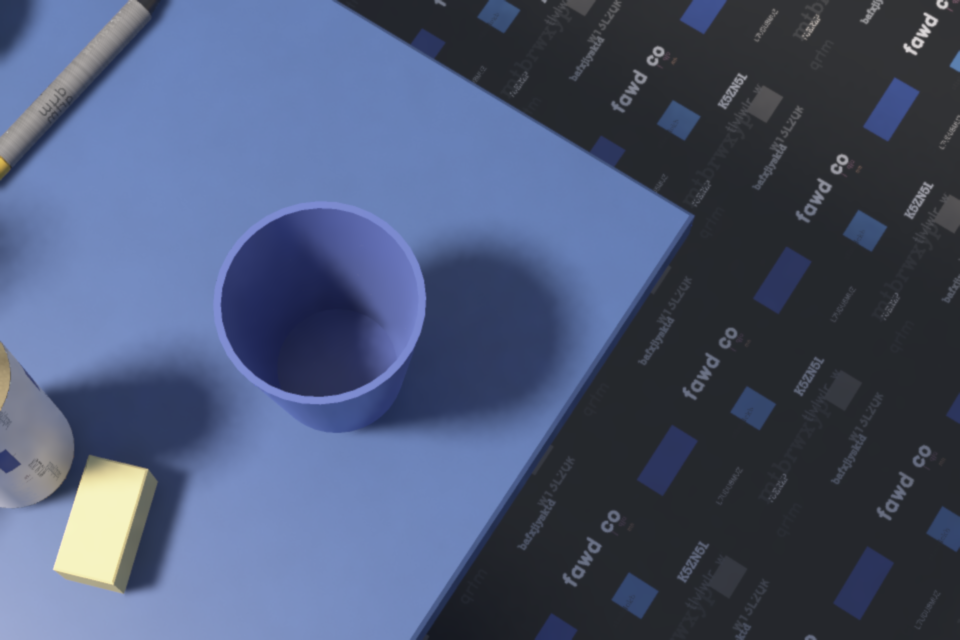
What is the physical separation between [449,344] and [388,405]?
0.04 metres

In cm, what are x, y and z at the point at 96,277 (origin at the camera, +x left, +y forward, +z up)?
(18.0, 92.2, 2.0)

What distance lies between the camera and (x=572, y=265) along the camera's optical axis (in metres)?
0.92

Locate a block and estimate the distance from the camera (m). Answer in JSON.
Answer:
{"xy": [106, 524], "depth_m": 0.860}

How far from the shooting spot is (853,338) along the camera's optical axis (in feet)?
5.61

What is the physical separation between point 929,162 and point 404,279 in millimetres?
1027

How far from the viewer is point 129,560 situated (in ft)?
2.87

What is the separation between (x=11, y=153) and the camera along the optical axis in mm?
927

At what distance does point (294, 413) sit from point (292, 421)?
50mm

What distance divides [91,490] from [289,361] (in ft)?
0.35

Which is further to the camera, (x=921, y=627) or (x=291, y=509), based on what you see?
(x=921, y=627)

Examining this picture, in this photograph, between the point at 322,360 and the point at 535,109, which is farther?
the point at 535,109

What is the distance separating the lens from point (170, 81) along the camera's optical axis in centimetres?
95.1

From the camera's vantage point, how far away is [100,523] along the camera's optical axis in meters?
0.86

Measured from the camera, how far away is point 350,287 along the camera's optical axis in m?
0.89

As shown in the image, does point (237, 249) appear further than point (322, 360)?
No

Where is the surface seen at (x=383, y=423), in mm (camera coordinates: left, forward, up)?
(44, 901, -47)

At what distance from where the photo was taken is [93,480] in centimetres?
86.6
